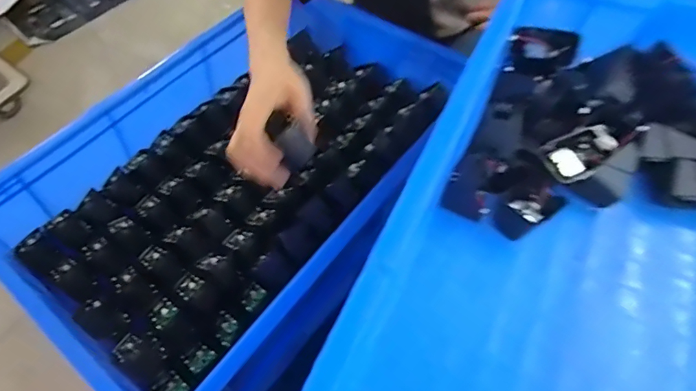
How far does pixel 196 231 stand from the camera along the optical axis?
0.568 meters

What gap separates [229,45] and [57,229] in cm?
39.1

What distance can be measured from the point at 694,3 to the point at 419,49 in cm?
35.3

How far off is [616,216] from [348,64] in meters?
0.494

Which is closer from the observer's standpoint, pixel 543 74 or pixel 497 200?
pixel 497 200

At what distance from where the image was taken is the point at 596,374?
0.403 meters

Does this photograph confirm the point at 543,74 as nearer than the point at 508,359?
No

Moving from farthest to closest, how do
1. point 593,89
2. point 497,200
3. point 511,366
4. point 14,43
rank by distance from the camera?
point 14,43, point 593,89, point 497,200, point 511,366

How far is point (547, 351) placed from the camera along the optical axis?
418mm

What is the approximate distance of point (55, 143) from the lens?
539 mm

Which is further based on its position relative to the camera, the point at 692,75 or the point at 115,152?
the point at 115,152

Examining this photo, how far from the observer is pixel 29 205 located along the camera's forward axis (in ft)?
1.795

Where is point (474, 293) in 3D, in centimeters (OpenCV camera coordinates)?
(11.3, 9.2, 43.9)

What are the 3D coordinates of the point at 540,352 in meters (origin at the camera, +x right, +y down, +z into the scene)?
(0.162, 0.137, 0.418)

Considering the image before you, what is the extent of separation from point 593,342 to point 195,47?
620mm

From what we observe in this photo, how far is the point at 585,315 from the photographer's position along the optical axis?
0.435 meters

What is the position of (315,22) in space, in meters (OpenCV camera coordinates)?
(-0.062, -0.302, 0.795)

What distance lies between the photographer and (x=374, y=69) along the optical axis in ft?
2.571

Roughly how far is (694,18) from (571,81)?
0.380 feet

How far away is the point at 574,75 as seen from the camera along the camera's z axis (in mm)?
545

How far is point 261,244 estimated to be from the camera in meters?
0.571

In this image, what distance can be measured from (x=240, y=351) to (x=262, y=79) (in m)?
0.291

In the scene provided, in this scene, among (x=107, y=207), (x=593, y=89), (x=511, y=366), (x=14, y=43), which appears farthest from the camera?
(x=14, y=43)
